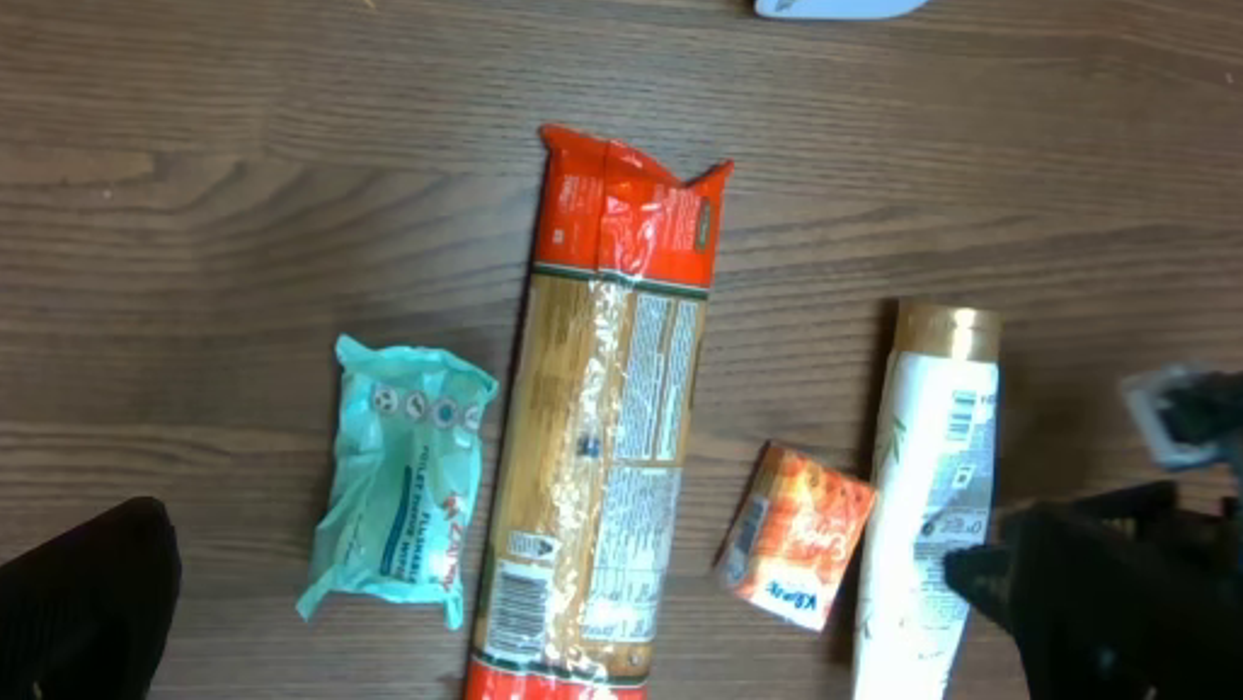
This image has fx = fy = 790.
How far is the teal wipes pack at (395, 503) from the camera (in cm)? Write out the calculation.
True size ≈ 10.8 cm
Edges: (381, 596), (420, 349)
Size in the image = sqrt((420 - 381)^2 + (596 - 349)^2) = 250 px
Distance from the camera = focal length * true size / size in the image = 790 * 10.8 / 250 = 34.1 cm
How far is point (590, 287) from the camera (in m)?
0.352
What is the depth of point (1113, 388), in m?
0.434
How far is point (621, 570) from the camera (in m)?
0.356
